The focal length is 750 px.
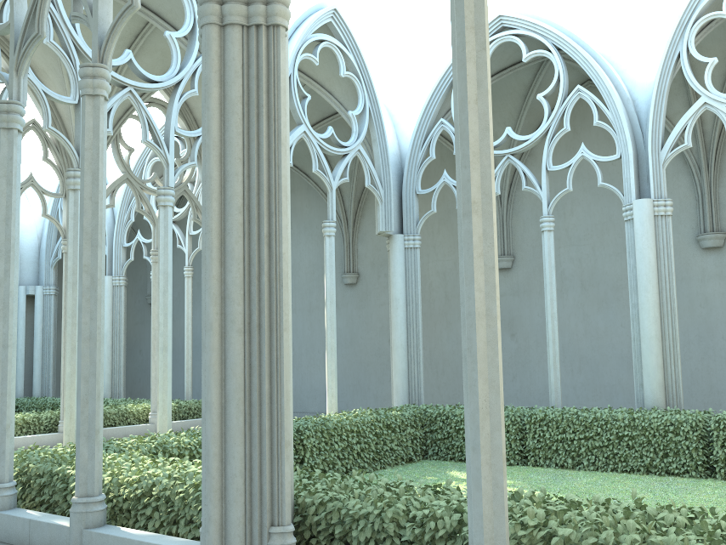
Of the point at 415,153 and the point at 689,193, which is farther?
the point at 689,193

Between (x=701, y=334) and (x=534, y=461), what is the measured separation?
5651mm

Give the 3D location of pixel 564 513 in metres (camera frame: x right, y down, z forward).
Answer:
(1.03, 1.23, 3.82)

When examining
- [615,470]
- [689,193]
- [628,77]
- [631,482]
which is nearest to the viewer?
[631,482]

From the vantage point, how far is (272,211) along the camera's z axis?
4574 millimetres

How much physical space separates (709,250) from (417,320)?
6104 mm

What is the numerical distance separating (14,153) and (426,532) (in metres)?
4.87

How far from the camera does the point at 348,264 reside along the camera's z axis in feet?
66.7

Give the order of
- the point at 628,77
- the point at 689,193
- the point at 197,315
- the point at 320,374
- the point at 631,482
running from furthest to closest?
the point at 197,315 > the point at 320,374 > the point at 689,193 > the point at 628,77 > the point at 631,482

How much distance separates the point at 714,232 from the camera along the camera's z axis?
14610 mm

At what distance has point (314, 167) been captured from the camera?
40.7 feet

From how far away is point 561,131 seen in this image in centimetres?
1254

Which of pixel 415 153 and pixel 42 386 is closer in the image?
pixel 415 153

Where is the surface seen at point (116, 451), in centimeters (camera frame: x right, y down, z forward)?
(-263, 190, 807)

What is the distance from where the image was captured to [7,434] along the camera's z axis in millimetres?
6360

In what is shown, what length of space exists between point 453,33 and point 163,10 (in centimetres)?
866

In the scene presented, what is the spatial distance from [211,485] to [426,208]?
15.2m

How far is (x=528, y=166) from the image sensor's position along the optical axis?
57.3ft

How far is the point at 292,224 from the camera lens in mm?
21940

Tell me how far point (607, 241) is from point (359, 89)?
650 centimetres

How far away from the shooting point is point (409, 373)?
547 inches

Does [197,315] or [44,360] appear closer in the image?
[44,360]

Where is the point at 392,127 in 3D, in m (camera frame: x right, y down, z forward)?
(0.60, -2.96, 15.36)
